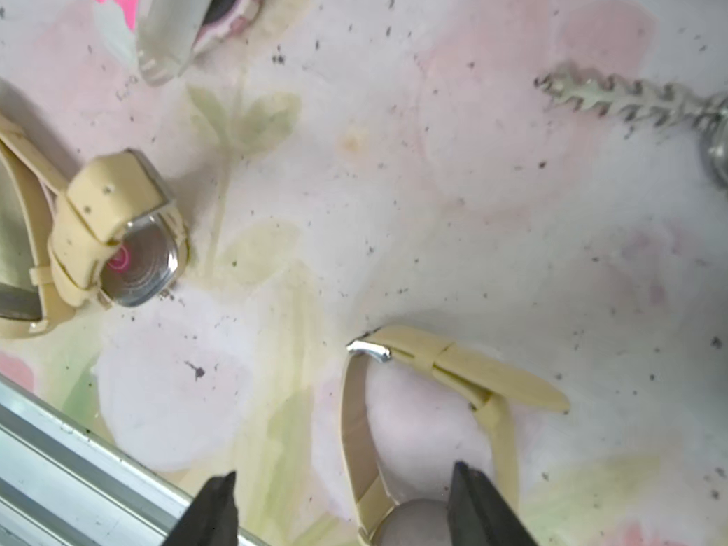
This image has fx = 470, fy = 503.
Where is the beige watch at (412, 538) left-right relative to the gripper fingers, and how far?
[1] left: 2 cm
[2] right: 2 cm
2
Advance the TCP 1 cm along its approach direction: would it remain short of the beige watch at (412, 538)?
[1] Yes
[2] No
1
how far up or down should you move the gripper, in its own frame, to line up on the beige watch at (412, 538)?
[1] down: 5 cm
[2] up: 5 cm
1
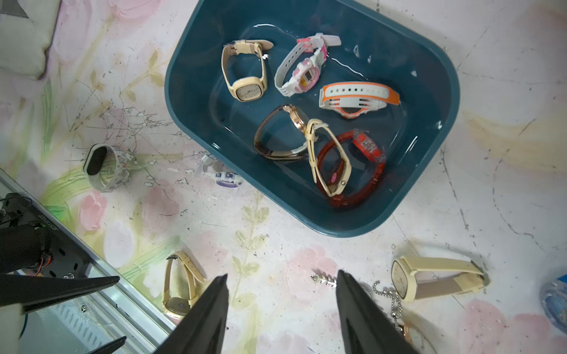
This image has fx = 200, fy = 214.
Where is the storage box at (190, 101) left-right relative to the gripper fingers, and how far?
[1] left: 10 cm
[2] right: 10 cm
1
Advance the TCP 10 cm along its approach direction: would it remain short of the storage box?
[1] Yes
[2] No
1
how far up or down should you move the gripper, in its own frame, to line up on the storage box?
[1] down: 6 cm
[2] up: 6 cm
2
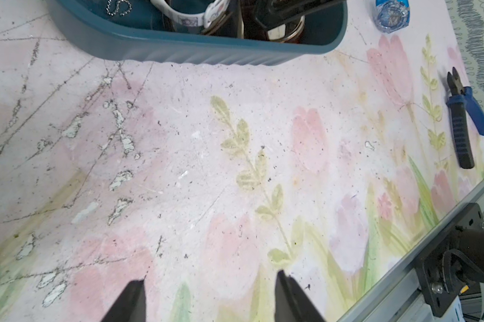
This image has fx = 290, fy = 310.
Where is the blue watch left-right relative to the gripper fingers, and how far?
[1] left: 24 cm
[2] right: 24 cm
2
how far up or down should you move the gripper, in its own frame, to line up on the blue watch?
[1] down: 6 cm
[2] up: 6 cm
2
